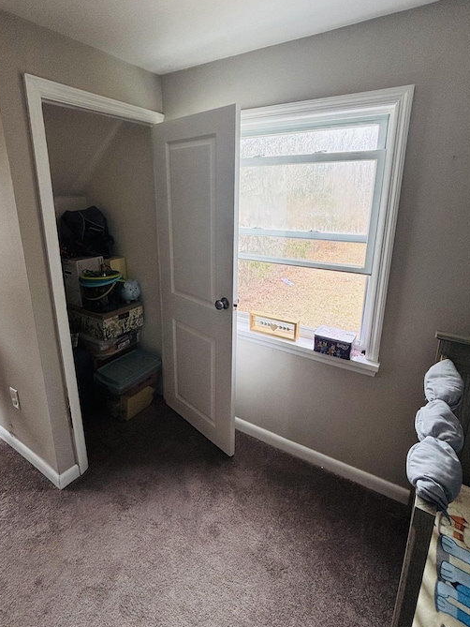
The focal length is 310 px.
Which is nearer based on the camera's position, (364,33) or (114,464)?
(364,33)

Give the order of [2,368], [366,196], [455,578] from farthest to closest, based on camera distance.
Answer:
[2,368]
[366,196]
[455,578]

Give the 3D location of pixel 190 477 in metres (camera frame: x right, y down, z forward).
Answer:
(-0.25, 0.90, 1.83)

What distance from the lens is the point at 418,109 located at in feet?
3.85

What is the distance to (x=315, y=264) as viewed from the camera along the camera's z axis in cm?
166

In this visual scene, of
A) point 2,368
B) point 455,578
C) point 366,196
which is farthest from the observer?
point 2,368

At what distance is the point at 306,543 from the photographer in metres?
1.54

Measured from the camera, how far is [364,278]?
5.17 ft

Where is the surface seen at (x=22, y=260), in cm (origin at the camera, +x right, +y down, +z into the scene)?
(-95, -25, 134)

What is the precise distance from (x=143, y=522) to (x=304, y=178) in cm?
189

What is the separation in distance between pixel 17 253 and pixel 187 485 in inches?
57.4

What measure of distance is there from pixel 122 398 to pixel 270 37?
7.44 feet

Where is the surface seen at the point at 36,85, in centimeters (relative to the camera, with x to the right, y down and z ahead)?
(-83, -96, 118)

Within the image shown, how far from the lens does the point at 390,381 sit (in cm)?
156

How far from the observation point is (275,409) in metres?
1.99

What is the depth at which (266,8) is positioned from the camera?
1.09 meters

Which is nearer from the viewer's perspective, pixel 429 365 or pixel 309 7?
pixel 309 7

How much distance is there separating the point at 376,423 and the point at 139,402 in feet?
5.10

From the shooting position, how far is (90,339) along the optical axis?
2205 mm

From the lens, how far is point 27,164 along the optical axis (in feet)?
4.07

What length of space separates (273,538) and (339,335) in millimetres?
988

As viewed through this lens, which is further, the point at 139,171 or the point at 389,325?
the point at 139,171

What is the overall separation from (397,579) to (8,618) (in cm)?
151
